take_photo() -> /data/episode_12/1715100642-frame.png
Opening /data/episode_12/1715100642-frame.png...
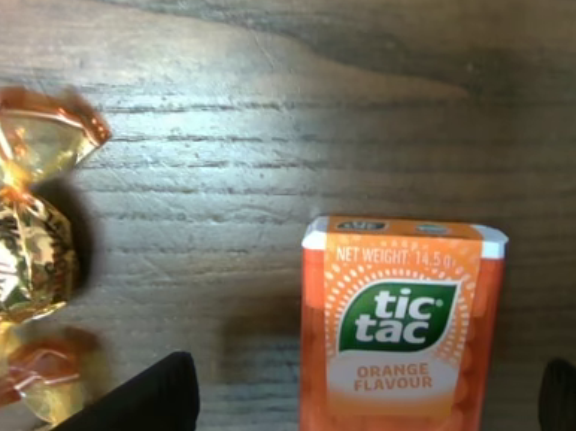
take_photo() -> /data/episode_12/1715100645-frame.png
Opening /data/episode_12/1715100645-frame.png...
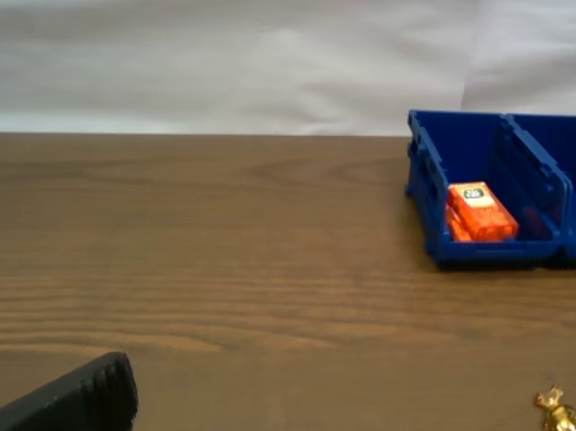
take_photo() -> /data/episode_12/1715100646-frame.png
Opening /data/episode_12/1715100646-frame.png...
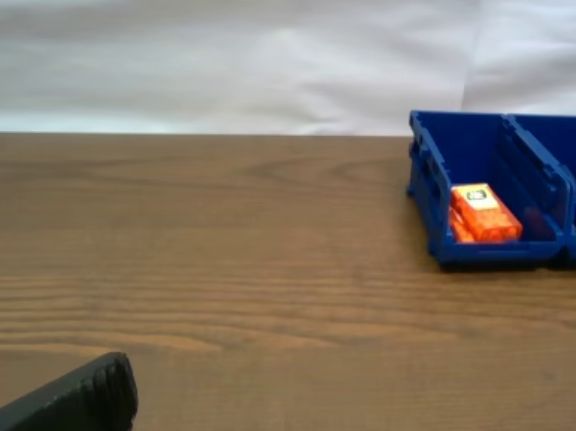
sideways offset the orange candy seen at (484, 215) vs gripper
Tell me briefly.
Around 8.3 cm right.
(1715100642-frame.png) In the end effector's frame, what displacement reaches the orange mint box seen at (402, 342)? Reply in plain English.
To get to the orange mint box seen at (402, 342): 0.8 cm right, 1.2 cm up and 0.1 cm forward.
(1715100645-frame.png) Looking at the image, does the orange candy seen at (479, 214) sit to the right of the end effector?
yep
